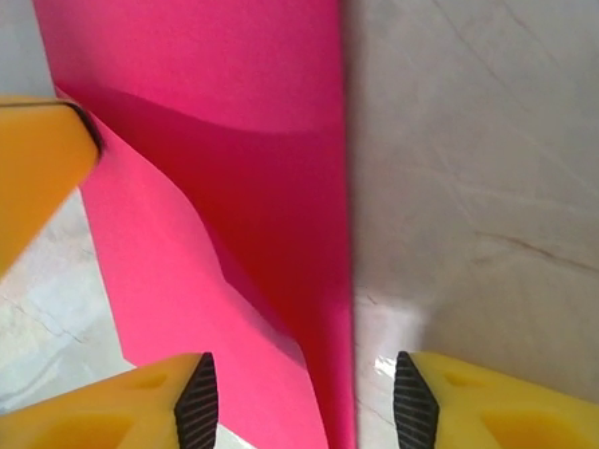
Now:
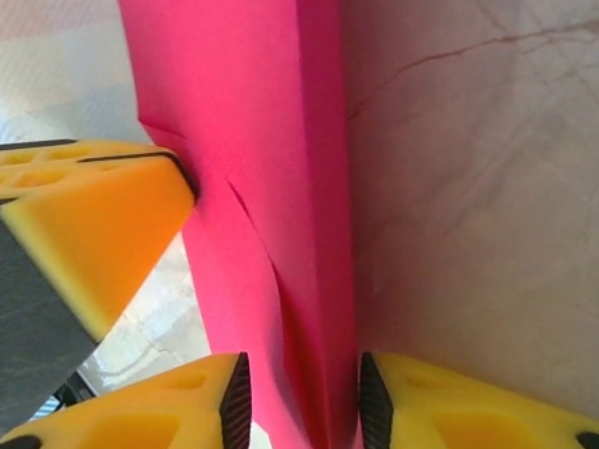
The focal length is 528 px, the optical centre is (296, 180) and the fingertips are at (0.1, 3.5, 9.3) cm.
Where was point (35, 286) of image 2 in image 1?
out of view
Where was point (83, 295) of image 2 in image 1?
out of view
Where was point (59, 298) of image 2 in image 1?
out of view
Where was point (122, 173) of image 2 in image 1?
[18, 116]
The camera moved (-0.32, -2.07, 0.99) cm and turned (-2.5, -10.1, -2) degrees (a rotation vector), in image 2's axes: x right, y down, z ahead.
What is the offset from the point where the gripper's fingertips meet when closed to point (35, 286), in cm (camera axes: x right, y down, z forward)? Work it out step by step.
In image 1: out of view, so can't triangulate
Depth ≈ 10.5 cm
Right of the camera = (x − centre x) × depth ÷ focal length = (35 − 296) × 10.5 ÷ 528 = -5.2 cm
Down from the camera = (y − centre y) × depth ÷ focal length = (286 − 180) × 10.5 ÷ 528 = 2.1 cm
From the fingertips = (right, down, depth) − fingertips = (-5.2, 2.1, 10.5) − (0.1, 3.5, 9.3) = (-5.3, -1.4, 1.2) cm
Between the fingers? no
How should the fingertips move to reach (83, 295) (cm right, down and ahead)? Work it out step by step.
In image 1: out of view, so can't triangulate
Depth ≈ 10.7 cm
Right of the camera = (x − centre x) × depth ÷ focal length = (83 − 296) × 10.7 ÷ 528 = -4.3 cm
Down from the camera = (y − centre y) × depth ÷ focal length = (295 − 180) × 10.7 ÷ 528 = 2.3 cm
From the fingertips = (right, down, depth) − fingertips = (-4.3, 2.3, 10.7) − (0.1, 3.5, 9.3) = (-4.4, -1.2, 1.4) cm
Between the fingers? no
